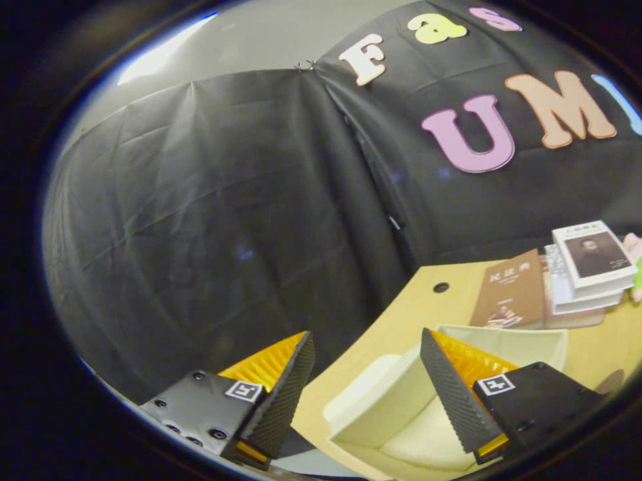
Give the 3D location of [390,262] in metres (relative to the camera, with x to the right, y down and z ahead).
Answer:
(0.285, 0.103, 0.865)

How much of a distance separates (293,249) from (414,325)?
48.3 centimetres

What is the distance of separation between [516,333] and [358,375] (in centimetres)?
45.3

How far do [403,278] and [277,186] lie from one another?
0.672 metres

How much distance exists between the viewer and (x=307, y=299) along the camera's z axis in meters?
0.743

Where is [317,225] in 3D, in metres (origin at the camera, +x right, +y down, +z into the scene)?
(-0.012, -0.063, 0.805)

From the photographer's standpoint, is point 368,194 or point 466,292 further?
point 368,194

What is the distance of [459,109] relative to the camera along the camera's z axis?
52.3 centimetres

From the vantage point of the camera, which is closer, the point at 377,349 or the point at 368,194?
the point at 377,349

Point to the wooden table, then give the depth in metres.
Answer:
(396,313), 0.623 metres

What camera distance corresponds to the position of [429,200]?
0.806 metres

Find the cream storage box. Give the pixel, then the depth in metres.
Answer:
(396, 411), 0.217 metres

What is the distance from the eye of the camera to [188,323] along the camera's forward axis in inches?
22.64

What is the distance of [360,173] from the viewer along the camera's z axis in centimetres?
86.5

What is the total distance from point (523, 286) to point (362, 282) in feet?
1.971

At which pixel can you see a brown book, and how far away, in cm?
(512,288), 34.1 cm

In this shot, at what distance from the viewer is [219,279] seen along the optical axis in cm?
65.2

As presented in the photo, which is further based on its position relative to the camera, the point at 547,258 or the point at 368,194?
the point at 368,194

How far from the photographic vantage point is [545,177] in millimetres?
395

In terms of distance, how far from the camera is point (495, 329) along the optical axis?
19.1cm
